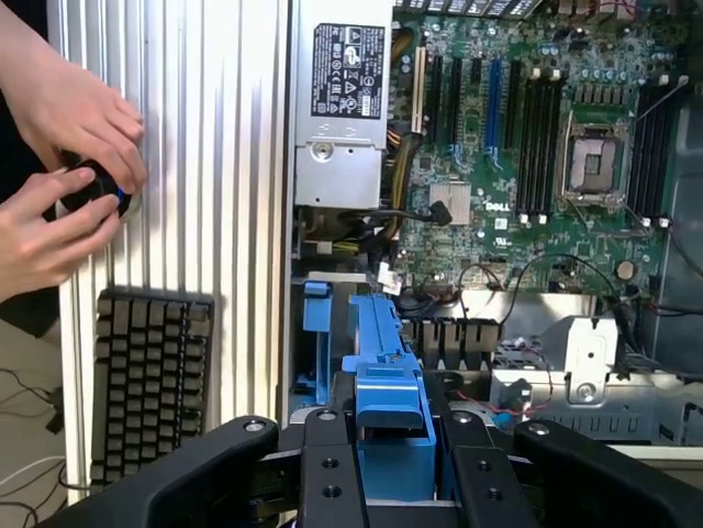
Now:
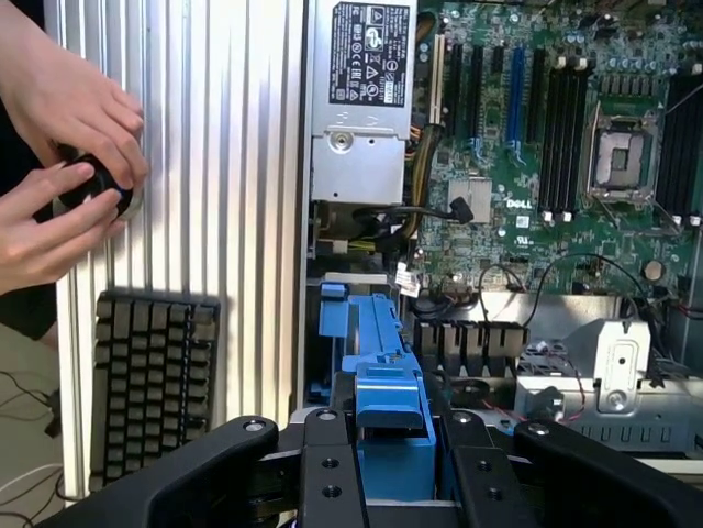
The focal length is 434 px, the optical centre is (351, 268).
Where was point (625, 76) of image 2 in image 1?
[597, 86]
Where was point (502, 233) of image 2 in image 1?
[481, 235]
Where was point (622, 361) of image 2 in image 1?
[591, 355]
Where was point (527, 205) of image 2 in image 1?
[505, 207]
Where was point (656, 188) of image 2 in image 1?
[628, 192]
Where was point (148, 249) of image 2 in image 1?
[146, 250]
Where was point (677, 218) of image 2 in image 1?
[646, 220]
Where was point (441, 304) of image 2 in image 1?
[423, 302]
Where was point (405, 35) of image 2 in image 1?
[381, 53]
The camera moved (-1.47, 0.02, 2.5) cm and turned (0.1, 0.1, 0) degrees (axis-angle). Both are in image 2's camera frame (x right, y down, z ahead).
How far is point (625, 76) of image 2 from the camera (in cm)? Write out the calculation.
In image 1: (597, 86)
Lens distortion: small
Corrected for the turn = (597, 86) rotated by (-0.1, -0.1, 0) degrees = (596, 87)
Shift in x = 596 − 625 = -29 px
Pixels from centre = 596 − 351 = 245 px
Depth = (focal length × move right − pixels from centre × move ahead) ÷ shift = (434 × (-1.47) − 245 × 2.5) ÷ (-29) = (-637.98 − 612.5) ÷ (-29) = -1250.48 ÷ (-29) = 43.1 cm
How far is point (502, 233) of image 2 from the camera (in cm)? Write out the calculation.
In image 1: (481, 235)
Lens distortion: small
Corrected for the turn = (481, 235) rotated by (-0.1, -0.1, 0) degrees = (480, 236)
Shift in x = 480 − 502 = -22 px
Pixels from centre = 480 − 351 = 129 px
Depth = (focal length × move right − pixels from centre × move ahead) ÷ shift = (434 × (-1.47) − 129 × 2.5) ÷ (-22) = (-637.98 − 322.5) ÷ (-22) = -960.48 ÷ (-22) = 43.7 cm
